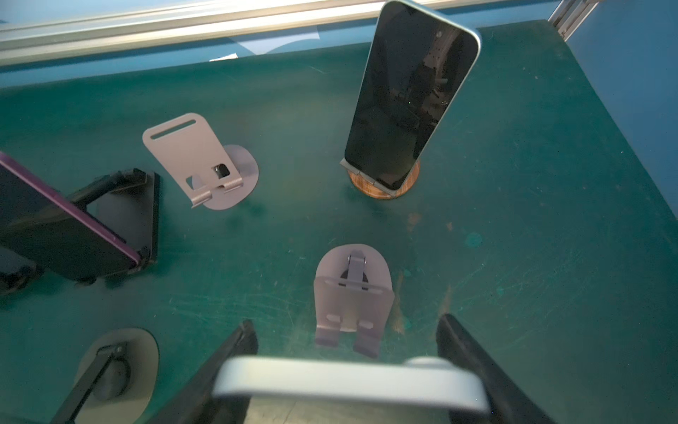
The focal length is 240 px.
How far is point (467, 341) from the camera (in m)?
0.077
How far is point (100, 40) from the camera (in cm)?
31.3
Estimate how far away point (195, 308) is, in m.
0.256
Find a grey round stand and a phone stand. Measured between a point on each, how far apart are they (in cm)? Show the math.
Grey round stand: at (245, 158), depth ≈ 31.8 cm
Phone stand: at (215, 171), depth ≈ 25.9 cm
Gap across the image ≈ 2.4 cm
Depth gap = 31.8 - 25.9 = 5.9 cm
Total distance = sqrt(gap across the image^2 + depth gap^2) = sqrt(2.4^2 + 5.9^2) = 6.4 cm
